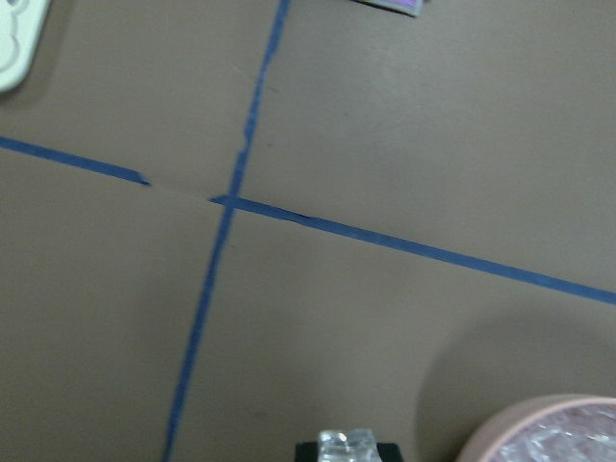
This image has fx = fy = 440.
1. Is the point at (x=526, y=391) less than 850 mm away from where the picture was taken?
Yes.
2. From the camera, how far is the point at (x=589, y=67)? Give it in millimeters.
It's roughly 401 mm from the lens.
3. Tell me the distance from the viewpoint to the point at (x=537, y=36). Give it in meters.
Its depth is about 0.404 m.
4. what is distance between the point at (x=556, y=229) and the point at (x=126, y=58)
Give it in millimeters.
Close to 415 mm.
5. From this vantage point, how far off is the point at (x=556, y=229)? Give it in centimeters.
I'd estimate 39.0 cm.
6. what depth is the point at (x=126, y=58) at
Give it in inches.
Roughly 16.0 in.
